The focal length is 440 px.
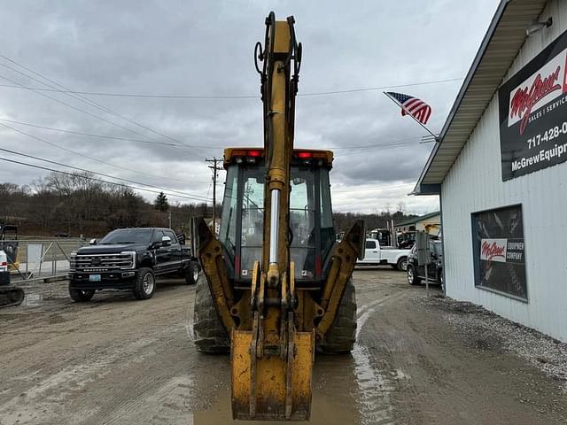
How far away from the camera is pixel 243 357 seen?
11.4 feet

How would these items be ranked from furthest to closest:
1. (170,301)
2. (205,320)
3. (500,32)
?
(170,301) > (500,32) > (205,320)

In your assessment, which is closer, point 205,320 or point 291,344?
point 291,344

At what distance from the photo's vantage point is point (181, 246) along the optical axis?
16.0 metres

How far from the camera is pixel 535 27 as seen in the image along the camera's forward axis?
7.70m

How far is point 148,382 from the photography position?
5312mm

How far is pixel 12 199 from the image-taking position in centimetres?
6469

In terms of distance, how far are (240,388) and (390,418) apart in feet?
5.74

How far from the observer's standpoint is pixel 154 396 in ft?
15.9

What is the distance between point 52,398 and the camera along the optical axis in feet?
15.6

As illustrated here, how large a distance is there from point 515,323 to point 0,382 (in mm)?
8575

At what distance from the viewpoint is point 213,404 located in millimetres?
4605

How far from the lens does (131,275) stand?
1201 centimetres

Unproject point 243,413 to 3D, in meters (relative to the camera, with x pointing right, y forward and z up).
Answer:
(-0.31, 3.38, -1.54)

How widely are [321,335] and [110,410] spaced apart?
2278 millimetres

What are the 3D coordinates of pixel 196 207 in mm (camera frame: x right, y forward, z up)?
(-13497, 68188, 754)

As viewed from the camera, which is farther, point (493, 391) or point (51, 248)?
point (51, 248)

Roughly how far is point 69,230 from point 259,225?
77.3m

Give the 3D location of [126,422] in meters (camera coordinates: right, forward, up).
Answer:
(-1.49, 4.17, -1.99)

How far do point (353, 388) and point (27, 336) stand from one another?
6.05 meters

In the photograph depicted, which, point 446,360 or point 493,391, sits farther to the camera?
point 446,360

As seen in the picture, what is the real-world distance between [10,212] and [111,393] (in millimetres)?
69516

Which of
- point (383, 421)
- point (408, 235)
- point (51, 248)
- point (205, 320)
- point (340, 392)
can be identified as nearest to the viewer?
point (383, 421)
